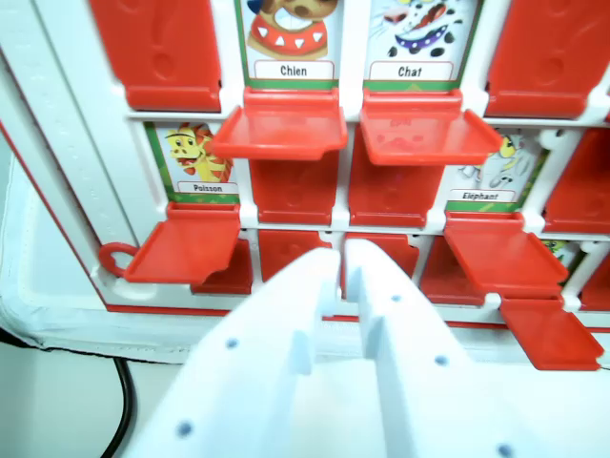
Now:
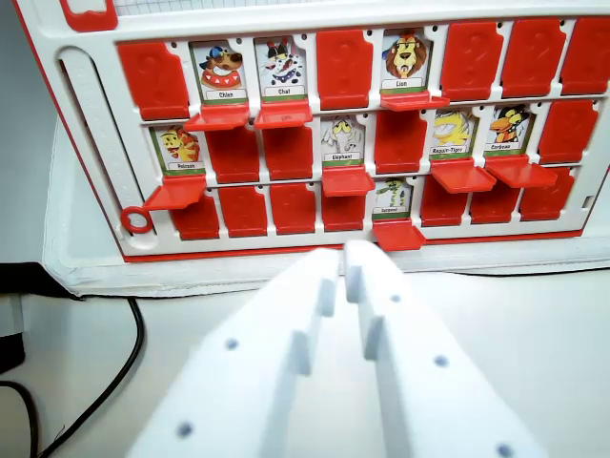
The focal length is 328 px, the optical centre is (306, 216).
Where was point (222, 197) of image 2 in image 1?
[263, 243]
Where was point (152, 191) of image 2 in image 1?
[148, 228]
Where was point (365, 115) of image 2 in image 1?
[559, 133]
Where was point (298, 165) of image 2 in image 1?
[405, 208]
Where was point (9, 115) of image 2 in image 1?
out of view
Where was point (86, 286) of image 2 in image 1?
[54, 335]
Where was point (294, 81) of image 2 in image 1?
[437, 52]
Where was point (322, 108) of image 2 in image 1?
[489, 113]
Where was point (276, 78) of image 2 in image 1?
[401, 44]
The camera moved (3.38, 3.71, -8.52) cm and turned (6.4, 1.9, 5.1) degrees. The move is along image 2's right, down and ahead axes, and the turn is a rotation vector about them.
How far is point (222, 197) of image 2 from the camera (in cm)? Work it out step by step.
Match in image 1: (263, 243)
Lens distortion: small
Corrected for the turn = (263, 243) rotated by (-6.4, -1.9, -5.1) degrees = (255, 285)
Shift in y = 285 - 197 = 88 px
Pixels from centre = 285 - 216 = 69 px
Depth = (focal length * move down - pixels from centre * move ahead) / shift = (328 * 3.71 - 69 * (-8.52)) / 88 = (1216.88 - (-587.88)) / 88 = 1804.76 / 88 = 20.5 cm
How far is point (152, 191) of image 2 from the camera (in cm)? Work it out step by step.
Match in image 1: (148, 228)
Lens distortion: small
Corrected for the turn = (148, 228) rotated by (-6.4, -1.9, -5.1) degrees = (136, 280)
Shift in y = 280 - 191 = 89 px
Pixels from centre = 280 - 216 = 64 px
Depth = (focal length * move down - pixels from centre * move ahead) / shift = (328 * 3.71 - 64 * (-8.52)) / 89 = (1216.88 - (-545.28)) / 89 = 1762.16 / 89 = 19.8 cm
